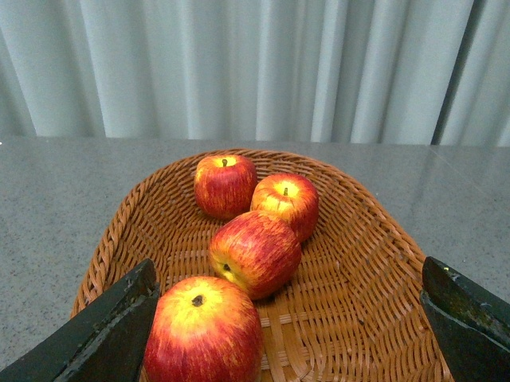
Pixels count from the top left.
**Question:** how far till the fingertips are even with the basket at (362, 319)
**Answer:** 8.8 cm forward.

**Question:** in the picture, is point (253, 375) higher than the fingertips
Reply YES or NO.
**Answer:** NO.

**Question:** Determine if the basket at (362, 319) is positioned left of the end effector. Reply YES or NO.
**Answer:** NO

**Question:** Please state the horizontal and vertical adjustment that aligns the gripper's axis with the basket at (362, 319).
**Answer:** 7.5 cm right / 13.8 cm down.

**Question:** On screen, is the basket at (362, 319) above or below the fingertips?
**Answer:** Below.

